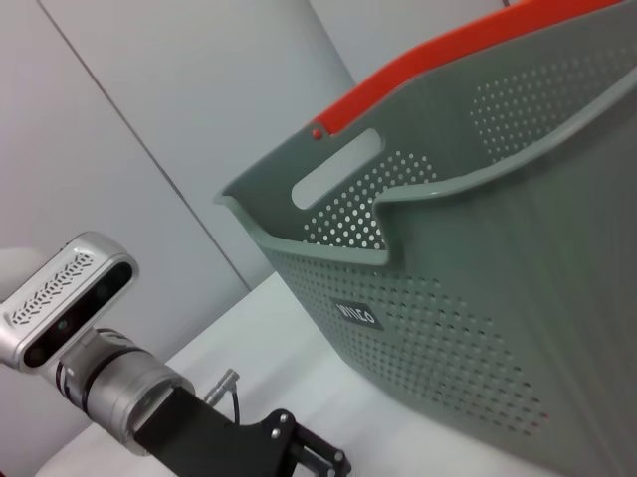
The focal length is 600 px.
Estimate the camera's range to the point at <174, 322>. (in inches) 34.2 inches
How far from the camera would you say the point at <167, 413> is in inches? 16.2 inches
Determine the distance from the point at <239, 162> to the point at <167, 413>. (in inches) 21.2 inches
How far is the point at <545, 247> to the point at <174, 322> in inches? 28.1 inches
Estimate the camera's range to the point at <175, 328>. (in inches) 34.3 inches
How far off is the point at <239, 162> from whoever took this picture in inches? 35.3 inches
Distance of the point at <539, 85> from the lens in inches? 19.0 inches
